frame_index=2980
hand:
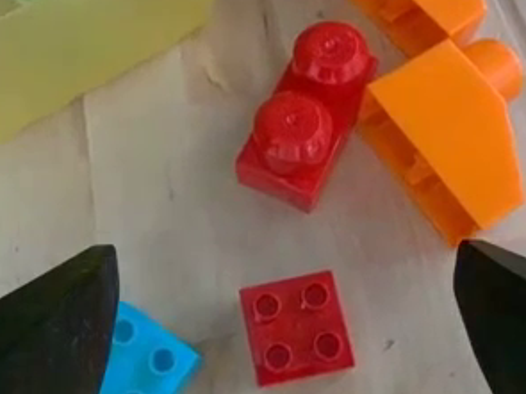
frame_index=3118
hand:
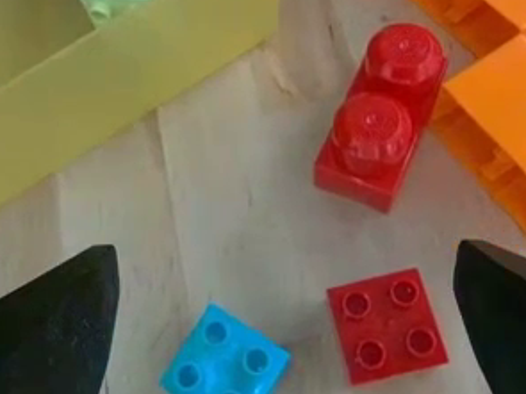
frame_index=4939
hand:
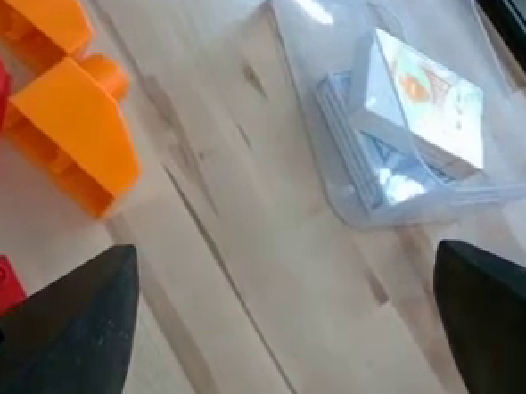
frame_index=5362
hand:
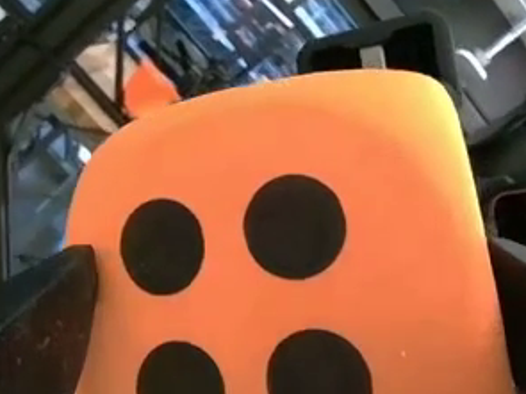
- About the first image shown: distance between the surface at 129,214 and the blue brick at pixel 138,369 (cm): 6.3
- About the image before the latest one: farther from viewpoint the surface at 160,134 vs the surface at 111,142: surface at 160,134
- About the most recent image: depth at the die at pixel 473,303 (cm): 9.2
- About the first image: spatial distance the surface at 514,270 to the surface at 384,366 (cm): 12.0
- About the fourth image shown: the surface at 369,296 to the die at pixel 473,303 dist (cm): 1.6
